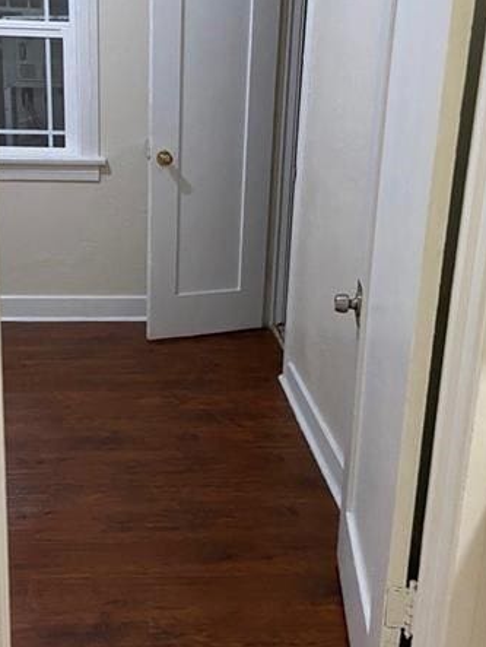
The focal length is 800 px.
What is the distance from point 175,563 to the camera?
2.27 m

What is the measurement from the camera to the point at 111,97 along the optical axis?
12.5ft

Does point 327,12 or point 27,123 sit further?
point 27,123

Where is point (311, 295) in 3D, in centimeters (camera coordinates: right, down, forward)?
(26, -11, 306)

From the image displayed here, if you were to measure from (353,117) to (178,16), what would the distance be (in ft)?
4.26

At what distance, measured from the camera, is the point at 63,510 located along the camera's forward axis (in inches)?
97.7

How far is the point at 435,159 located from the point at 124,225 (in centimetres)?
289

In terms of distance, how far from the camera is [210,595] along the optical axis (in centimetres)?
215

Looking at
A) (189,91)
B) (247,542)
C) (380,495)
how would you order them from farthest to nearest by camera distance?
(189,91)
(247,542)
(380,495)

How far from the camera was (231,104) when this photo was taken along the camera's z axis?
12.1 feet

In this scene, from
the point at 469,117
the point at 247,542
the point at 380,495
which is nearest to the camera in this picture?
the point at 469,117

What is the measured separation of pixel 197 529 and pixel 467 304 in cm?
144

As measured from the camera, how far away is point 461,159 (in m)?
1.29

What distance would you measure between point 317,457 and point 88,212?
1.82 meters

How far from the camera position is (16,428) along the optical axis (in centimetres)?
296

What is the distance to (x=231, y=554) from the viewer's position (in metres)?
2.33

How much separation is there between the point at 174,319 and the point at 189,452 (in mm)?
1121

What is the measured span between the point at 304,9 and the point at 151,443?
2.16 m

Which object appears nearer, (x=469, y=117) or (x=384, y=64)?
(x=469, y=117)

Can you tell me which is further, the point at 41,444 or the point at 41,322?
the point at 41,322

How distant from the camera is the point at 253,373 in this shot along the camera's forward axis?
3600 mm

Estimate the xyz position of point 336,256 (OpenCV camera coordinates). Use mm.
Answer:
(315, -228, 2726)

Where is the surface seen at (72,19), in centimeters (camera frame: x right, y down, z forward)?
(-81, -144, 371)
